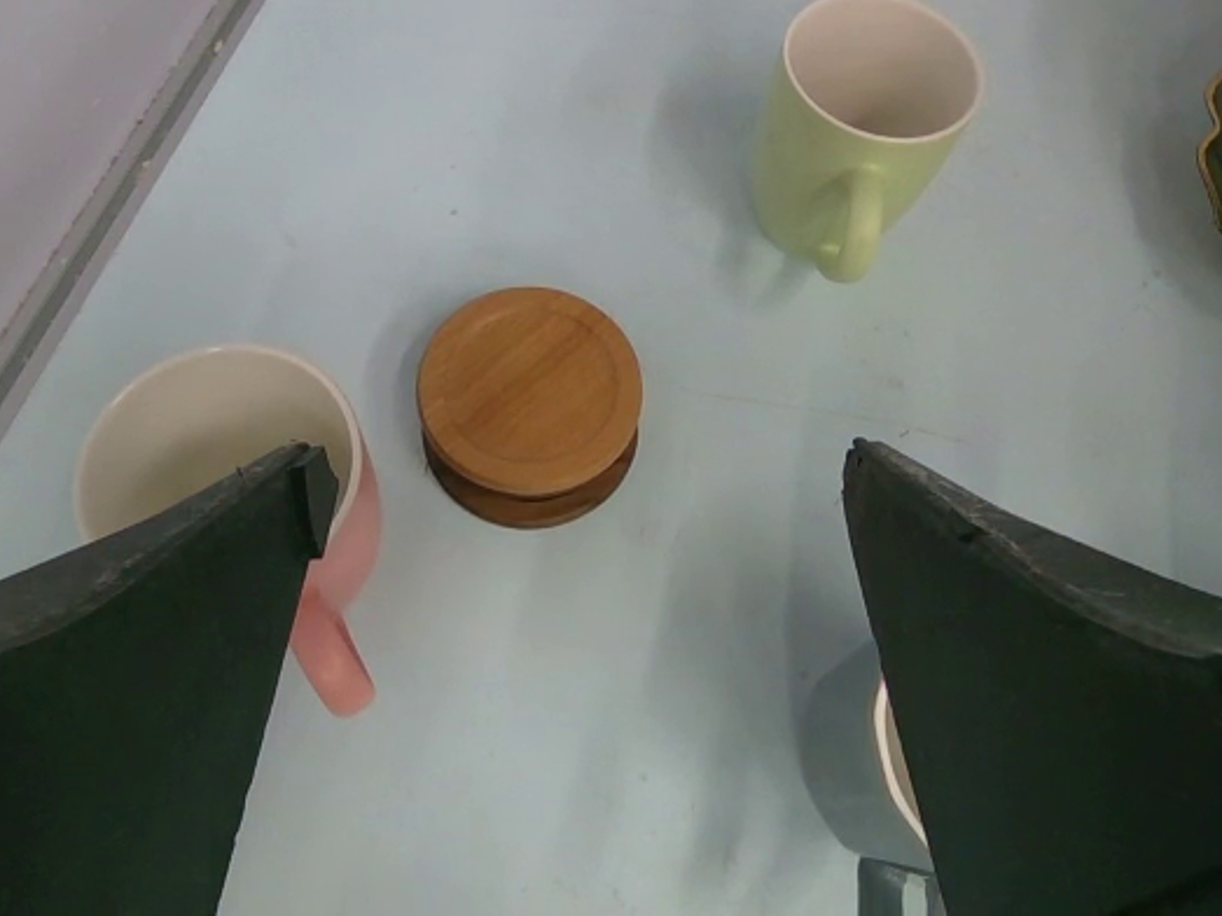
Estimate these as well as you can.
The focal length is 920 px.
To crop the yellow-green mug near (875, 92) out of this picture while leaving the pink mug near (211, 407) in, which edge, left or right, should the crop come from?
right
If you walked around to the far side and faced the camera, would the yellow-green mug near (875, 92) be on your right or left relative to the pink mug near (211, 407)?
left
